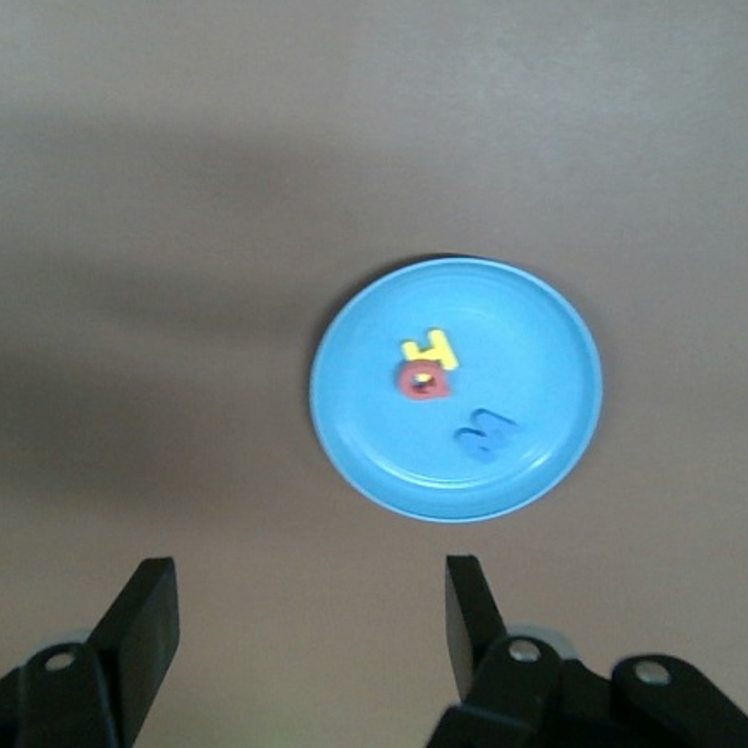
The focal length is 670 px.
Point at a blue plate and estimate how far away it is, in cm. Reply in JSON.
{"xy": [456, 391], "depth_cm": 47.9}
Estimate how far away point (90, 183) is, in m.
0.451
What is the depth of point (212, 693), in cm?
58.6
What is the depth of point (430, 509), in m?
0.492
